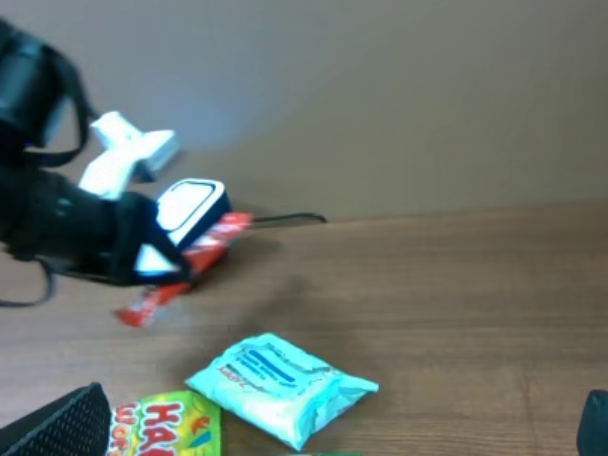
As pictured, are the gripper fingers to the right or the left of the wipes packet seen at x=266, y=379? Right.
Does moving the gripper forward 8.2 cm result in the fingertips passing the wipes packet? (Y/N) N.
